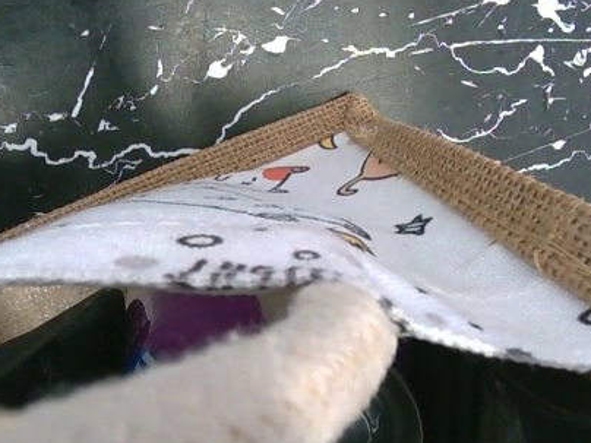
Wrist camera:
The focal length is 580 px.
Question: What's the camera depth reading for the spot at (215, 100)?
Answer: 19.8 centimeters

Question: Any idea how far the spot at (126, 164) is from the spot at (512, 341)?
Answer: 15.5 centimeters

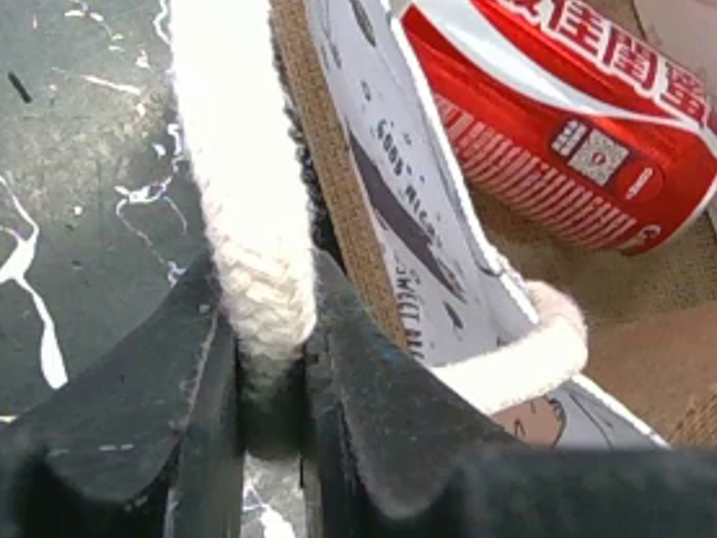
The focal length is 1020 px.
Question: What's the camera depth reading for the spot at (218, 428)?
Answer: 8.4 centimeters

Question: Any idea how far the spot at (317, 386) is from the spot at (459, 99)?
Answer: 20.1 centimeters

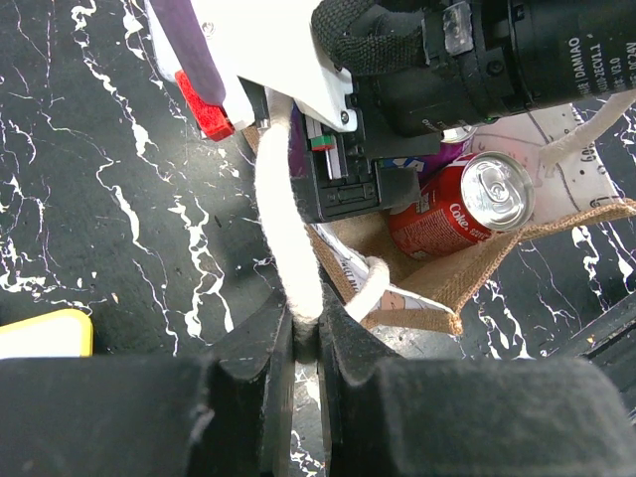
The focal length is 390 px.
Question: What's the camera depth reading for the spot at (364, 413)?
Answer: 4.5 centimeters

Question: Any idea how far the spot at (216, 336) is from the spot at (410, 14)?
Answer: 25.7 centimeters

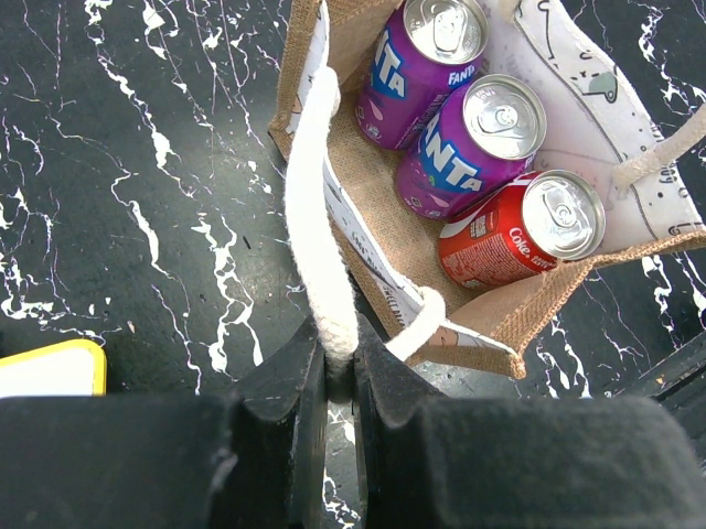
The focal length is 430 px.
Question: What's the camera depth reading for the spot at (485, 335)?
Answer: 20.8 centimeters

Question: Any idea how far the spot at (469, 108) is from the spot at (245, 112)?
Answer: 18.0 centimeters

